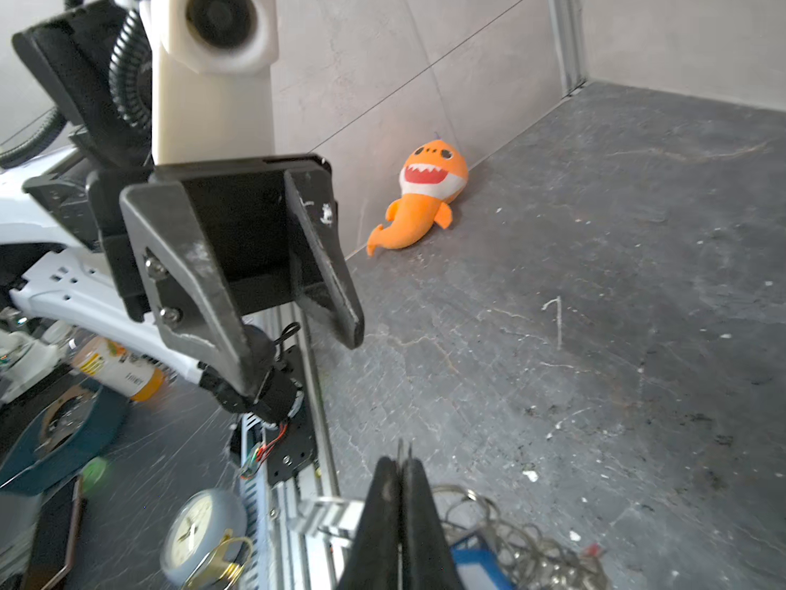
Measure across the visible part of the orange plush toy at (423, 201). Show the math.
Real span ≈ 18.7 cm
Edges: (401, 248), (450, 146)
Span in the image = √((450 - 401)² + (248 - 146)²) = 113 px
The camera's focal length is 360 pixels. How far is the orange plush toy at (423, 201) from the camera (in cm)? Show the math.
Distance = focal length × real span / span in the image = 360 × 18.7 / 113 = 59.6 cm
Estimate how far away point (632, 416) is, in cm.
32.6
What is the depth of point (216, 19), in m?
0.122
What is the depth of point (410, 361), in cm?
48.2
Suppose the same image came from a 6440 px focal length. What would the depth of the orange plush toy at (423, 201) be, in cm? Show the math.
Distance = focal length × real span / span in the image = 6440 × 18.7 / 113 = 1065.7 cm
